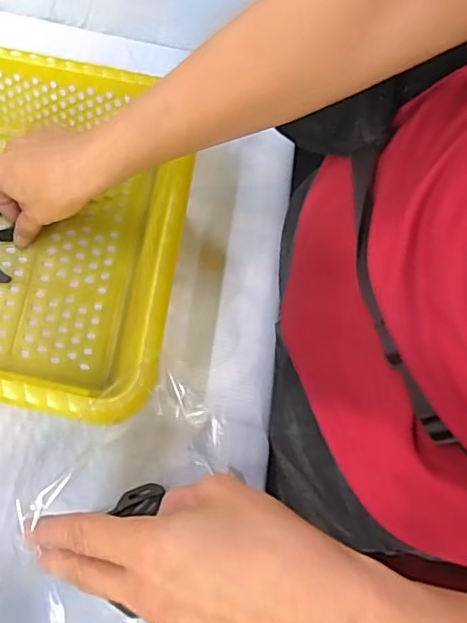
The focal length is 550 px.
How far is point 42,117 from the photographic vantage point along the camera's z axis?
0.44 m

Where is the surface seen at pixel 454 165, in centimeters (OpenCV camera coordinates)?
(10.6, -7.6, 30.3)

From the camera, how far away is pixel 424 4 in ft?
0.92

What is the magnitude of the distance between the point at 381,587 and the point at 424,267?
14.5 cm

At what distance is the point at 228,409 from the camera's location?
0.45 metres

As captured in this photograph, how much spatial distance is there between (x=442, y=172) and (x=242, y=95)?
0.370ft

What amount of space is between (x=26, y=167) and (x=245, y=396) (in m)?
0.24

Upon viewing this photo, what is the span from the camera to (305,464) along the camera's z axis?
1.370 feet

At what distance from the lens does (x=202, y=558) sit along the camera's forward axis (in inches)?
9.13

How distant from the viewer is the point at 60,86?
40.3 centimetres

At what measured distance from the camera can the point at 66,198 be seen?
0.36m

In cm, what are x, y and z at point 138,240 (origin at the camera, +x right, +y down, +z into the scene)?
(-8.4, -6.2, 45.8)

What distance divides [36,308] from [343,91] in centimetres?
27.2

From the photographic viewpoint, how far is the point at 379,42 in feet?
0.98

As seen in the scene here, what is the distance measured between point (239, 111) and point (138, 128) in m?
0.06

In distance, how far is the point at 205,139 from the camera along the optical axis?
0.35 meters

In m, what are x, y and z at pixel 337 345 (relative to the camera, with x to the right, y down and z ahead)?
(0.057, 0.017, 0.364)
